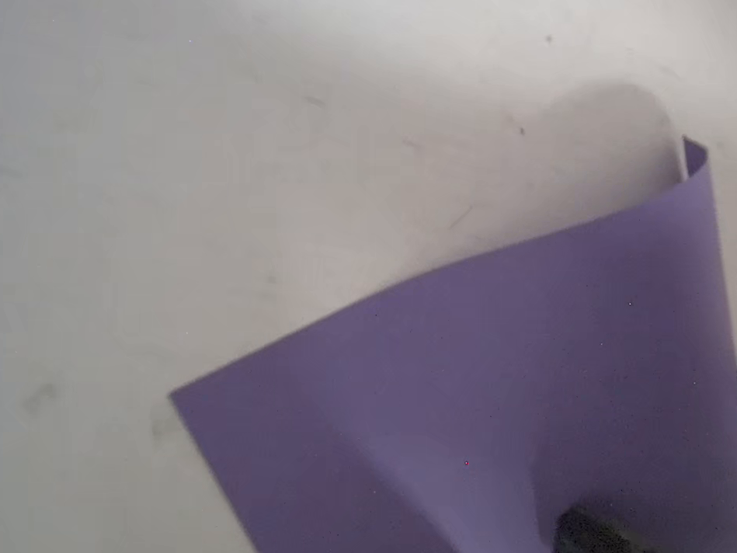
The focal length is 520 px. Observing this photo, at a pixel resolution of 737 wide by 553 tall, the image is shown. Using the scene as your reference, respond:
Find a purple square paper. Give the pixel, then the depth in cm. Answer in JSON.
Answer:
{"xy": [456, 401], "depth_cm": 8.0}

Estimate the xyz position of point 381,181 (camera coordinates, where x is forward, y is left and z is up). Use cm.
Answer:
(7.8, -0.3, 1.2)

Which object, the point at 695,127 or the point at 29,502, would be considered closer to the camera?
the point at 29,502

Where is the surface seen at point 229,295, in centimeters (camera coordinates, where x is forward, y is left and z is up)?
(7.4, 1.7, -0.3)

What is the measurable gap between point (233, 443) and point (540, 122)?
0.065 meters

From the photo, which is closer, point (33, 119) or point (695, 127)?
point (33, 119)

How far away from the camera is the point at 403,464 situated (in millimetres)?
79

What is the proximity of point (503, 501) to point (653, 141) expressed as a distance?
0.065 m

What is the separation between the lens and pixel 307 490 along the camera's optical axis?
7.7 centimetres

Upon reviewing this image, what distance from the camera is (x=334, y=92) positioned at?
0.076 m

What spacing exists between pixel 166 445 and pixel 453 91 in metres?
0.061

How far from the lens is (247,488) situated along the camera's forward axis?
75mm

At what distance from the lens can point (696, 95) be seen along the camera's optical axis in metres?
0.090

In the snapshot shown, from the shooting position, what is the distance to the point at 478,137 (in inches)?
3.19

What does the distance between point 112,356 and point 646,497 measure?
0.091m

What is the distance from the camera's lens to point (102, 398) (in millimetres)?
71

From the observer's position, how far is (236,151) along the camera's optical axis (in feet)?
0.241
